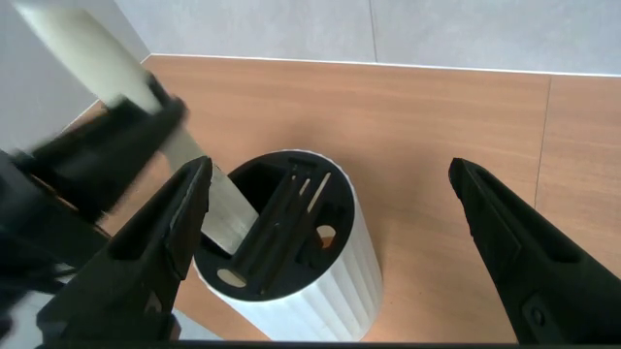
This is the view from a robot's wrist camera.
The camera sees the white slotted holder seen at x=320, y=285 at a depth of 0.230 metres.
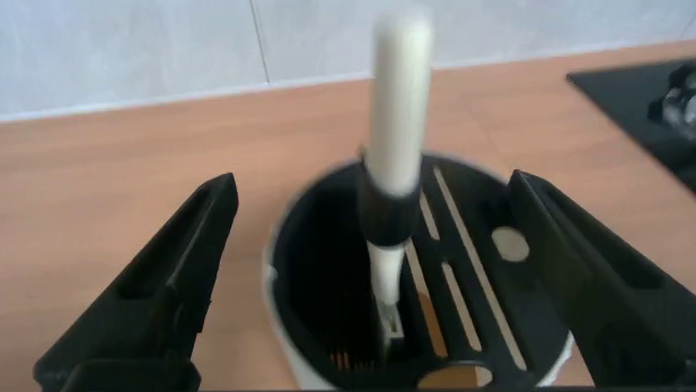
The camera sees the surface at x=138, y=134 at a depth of 0.546 metres.
